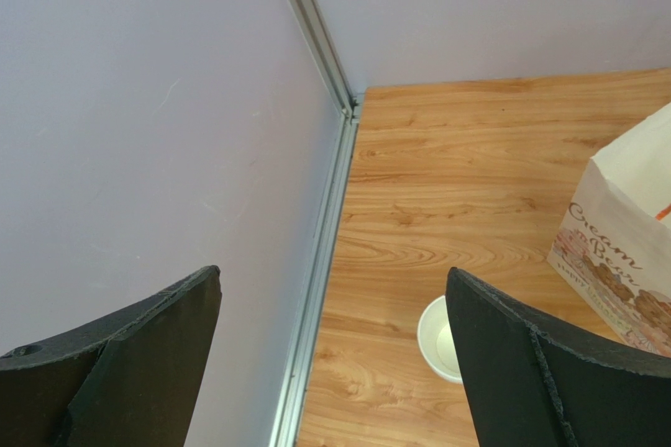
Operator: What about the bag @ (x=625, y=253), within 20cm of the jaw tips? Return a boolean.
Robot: False
